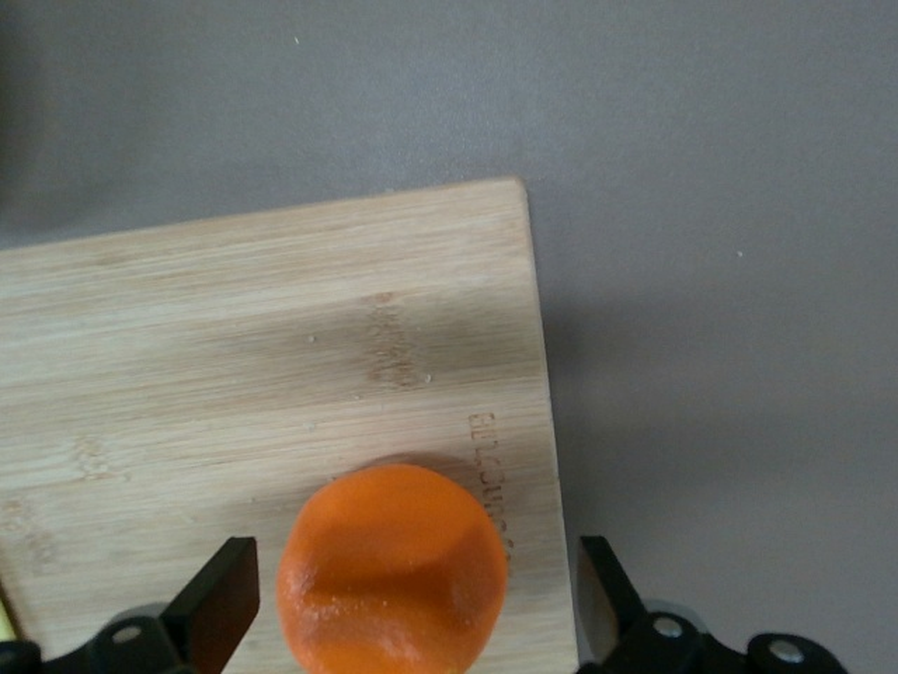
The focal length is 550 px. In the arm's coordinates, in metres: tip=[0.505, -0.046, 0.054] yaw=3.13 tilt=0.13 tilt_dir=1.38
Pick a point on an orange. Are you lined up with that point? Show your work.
Orange: at (394, 569)
Where the gripper would land: (419, 548)
Offset right in the picture ≈ -0.006 m
Offset up in the picture ≈ 0.001 m
Picture right, in the arm's axes = (cos(yaw), sin(yaw)) = (cos(3.13), sin(3.13)) = (-1.000, 0.012)
Picture up, in the arm's axes = (-sin(yaw), cos(yaw)) = (-0.012, -1.000)
Move = offset right × picture right + offset up × picture up = -0.006 × (-1.000, 0.012) + 0.001 × (-0.012, -1.000) = (0.006, -0.001) m
New position = tip + move = (0.505, -0.046) + (0.006, -0.001) = (0.511, -0.047) m
Length of the move = √(0.006² + (-0.001)²) = 0.006 m
Lined up (within 0.02 m)? 0.006 < 0.02, so yes
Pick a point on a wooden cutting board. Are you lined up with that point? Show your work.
Wooden cutting board: at (211, 365)
Where the gripper would land: (419, 548)
Offset right in the picture ≈ -0.081 m
Offset up in the picture ≈ 0.046 m
Picture right, in the arm's axes = (cos(yaw), sin(yaw)) = (cos(3.13), sin(3.13)) = (-1.000, 0.012)
Picture up, in the arm's axes = (-sin(yaw), cos(yaw)) = (-0.012, -1.000)
Move = offset right × picture right + offset up × picture up = -0.081 × (-1.000, 0.012) + 0.046 × (-0.012, -1.000) = (0.080, -0.047) m
New position = tip + move = (0.505, -0.046) + (0.080, -0.047) = (0.585, -0.093) m
Length of the move = √(0.080² + (-0.047)²) = 0.093 m
Lined up (within 0.02 m)? 0.093 ≥ 0.02, so no
